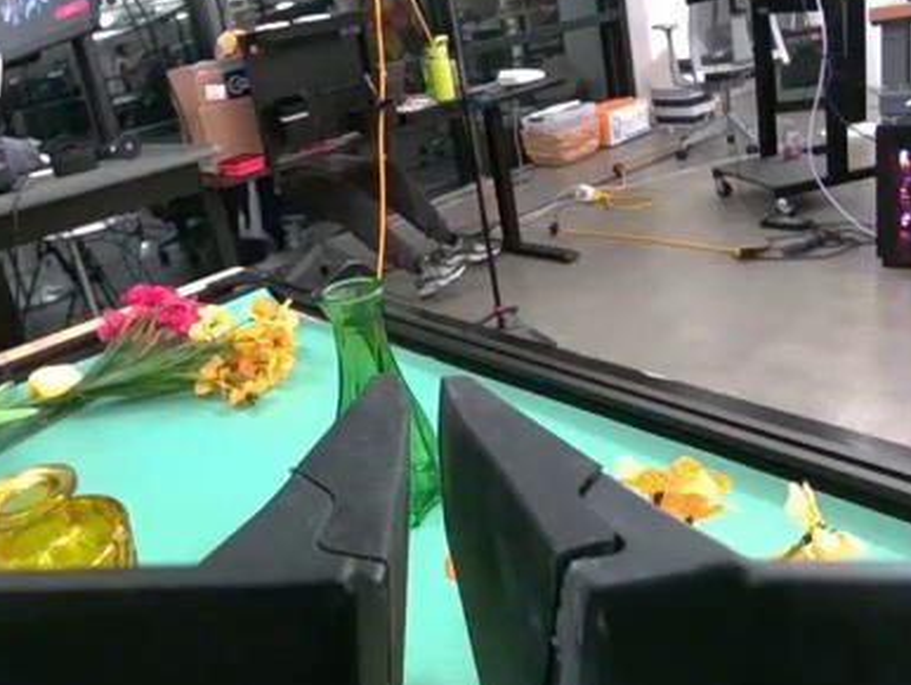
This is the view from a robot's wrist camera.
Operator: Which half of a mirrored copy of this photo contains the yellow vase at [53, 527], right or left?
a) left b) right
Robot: b) right
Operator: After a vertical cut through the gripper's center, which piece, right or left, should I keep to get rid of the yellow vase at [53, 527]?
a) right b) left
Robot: a) right
